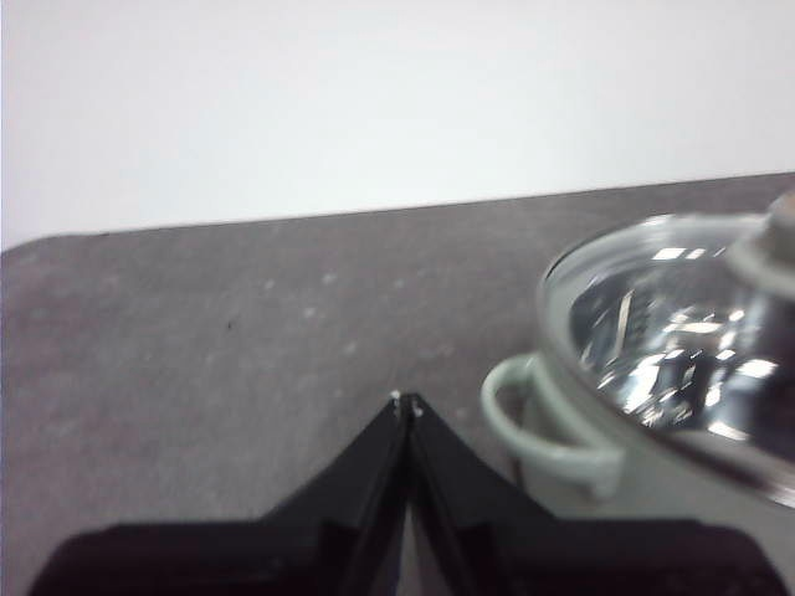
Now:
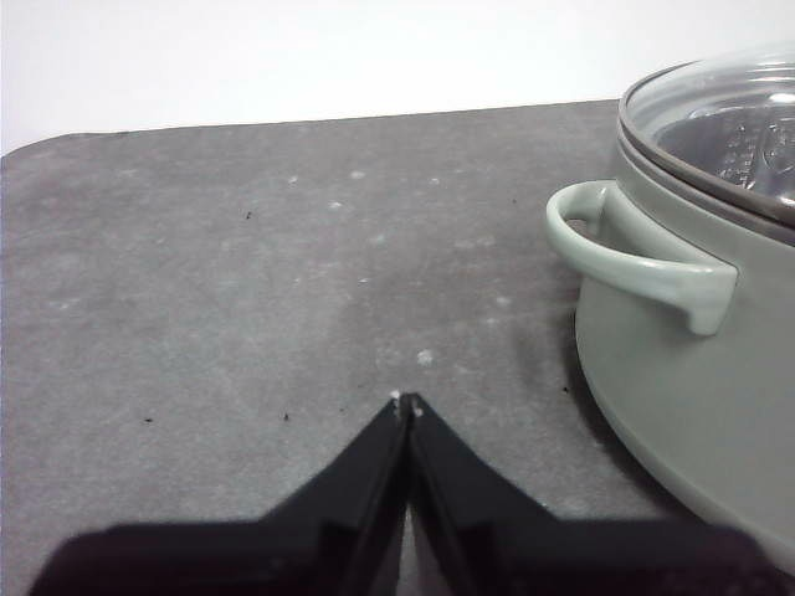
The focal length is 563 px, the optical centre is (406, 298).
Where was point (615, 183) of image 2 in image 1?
[538, 354]
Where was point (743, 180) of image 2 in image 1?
[651, 320]
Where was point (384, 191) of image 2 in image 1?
[353, 296]
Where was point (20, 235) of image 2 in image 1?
[13, 352]
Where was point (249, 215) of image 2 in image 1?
[230, 325]
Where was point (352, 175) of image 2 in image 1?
[324, 279]
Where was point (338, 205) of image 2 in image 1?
[312, 312]
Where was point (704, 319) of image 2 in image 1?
[602, 487]
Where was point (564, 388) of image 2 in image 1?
hidden
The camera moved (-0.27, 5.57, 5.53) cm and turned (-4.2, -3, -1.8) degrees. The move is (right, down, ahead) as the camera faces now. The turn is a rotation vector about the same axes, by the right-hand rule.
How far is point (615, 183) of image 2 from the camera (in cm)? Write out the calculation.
In image 1: (538, 354)
Lens distortion: small
Without the rotation = (538, 354) rotated by (4.2, 3, 1.8) degrees = (568, 318)
Disparity in y = 318 − 183 = 135 px
Pixels from centre = 318 − 298 = 20 px
Depth = (focal length × move down − pixels from centre × move ahead) ÷ disparity = (563 × 5.57 − 20 × 5.53) ÷ 135 = (3135.91 − 110.6) ÷ 135 = 3025.31 ÷ 135 = 22.4 cm
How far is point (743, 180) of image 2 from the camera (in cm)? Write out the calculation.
In image 1: (651, 320)
Lens distortion: small
Without the rotation = (651, 320) rotated by (4.2, 3, 1.8) degrees = (687, 287)
Disparity in y = 287 − 180 = 107 px
Pixels from centre = 287 − 298 = -11 px
Depth = (focal length × move down − pixels from centre × move ahead) ÷ disparity = (563 × 5.57 − (-11) × 5.53) ÷ 107 = (3135.91 − (-60.83)) ÷ 107 = 3196.74 ÷ 107 = 29.9 cm
